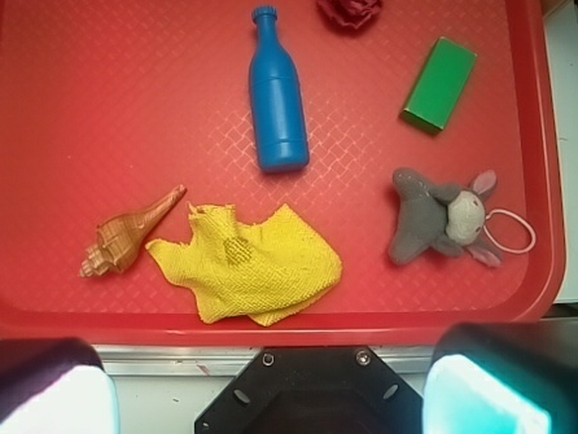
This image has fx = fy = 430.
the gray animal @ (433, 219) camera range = 271 mm
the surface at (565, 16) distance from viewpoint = 319 mm
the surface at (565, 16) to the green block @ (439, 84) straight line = 129 mm
